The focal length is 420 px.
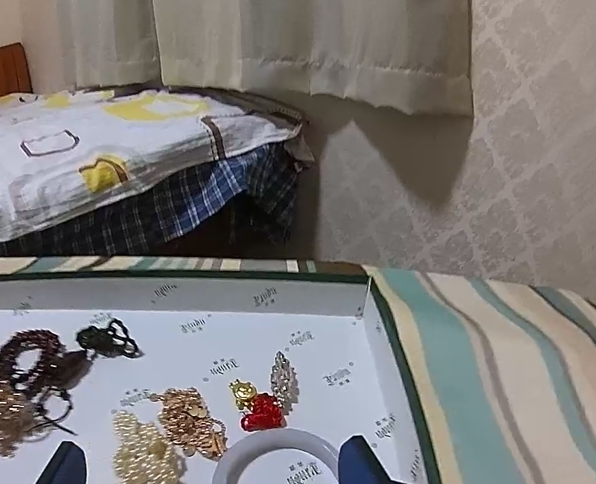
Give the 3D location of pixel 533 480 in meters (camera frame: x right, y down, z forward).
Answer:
(0.148, 0.124, 0.189)

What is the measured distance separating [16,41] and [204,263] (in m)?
2.671

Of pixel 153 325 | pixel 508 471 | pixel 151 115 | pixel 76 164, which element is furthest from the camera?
pixel 151 115

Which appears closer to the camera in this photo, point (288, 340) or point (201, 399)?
point (201, 399)

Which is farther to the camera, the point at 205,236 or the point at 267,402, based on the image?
the point at 205,236

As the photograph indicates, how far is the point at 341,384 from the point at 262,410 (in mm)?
59

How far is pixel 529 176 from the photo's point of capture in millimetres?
648

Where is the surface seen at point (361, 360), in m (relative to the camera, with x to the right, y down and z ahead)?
(0.043, 0.076, 0.268)

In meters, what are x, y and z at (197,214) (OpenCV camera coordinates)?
(-0.187, -0.055, 0.780)

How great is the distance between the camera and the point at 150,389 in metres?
0.227

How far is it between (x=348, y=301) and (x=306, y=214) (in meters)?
0.744

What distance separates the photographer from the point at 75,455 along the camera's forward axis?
0.086m

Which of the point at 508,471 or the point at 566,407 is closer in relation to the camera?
the point at 508,471

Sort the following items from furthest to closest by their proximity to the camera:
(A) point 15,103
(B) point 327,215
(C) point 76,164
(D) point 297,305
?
(A) point 15,103 → (B) point 327,215 → (C) point 76,164 → (D) point 297,305

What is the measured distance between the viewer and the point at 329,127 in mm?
908

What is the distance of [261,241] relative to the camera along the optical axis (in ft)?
3.506

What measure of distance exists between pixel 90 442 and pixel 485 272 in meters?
0.745

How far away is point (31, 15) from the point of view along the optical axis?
1906mm

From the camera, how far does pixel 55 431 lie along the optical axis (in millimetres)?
187

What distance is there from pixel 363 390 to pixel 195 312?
0.444 feet

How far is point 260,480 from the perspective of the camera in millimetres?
180

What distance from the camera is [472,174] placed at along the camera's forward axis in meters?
0.724

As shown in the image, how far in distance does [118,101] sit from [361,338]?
39.81 inches
